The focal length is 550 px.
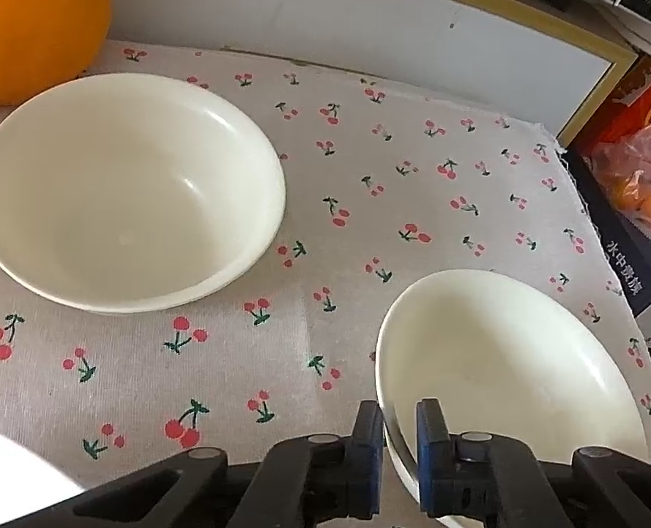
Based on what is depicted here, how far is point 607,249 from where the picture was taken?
511mm

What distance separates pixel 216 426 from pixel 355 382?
57mm

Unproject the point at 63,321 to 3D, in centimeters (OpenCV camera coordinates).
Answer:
(-9.6, 2.0, 18.2)

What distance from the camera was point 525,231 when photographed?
11.64 inches

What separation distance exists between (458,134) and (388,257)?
0.430 ft

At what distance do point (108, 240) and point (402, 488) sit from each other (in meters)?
0.15

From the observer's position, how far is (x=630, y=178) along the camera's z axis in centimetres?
48.6

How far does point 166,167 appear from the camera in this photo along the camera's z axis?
0.744ft

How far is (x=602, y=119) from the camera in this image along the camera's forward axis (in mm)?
545

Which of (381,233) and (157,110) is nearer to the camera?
(157,110)

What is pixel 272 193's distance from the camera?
7.62 inches

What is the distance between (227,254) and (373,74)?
0.20 m

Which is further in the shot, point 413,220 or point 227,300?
point 413,220

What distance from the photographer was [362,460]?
0.10 metres

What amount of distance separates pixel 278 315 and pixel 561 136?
0.34 m

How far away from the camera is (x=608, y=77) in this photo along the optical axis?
379 millimetres

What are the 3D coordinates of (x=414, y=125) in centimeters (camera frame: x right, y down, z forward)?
(5.3, -8.6, 32.6)

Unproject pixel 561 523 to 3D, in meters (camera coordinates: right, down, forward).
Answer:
(0.033, 0.037, 0.066)

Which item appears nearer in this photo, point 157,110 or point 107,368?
point 107,368

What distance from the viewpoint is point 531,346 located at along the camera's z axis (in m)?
0.20

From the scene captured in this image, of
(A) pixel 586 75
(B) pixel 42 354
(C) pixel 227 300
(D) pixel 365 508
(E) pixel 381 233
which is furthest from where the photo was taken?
(A) pixel 586 75

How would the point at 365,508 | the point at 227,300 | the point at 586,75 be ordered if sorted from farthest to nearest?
the point at 586,75 > the point at 227,300 > the point at 365,508

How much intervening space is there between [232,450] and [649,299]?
17.65 inches
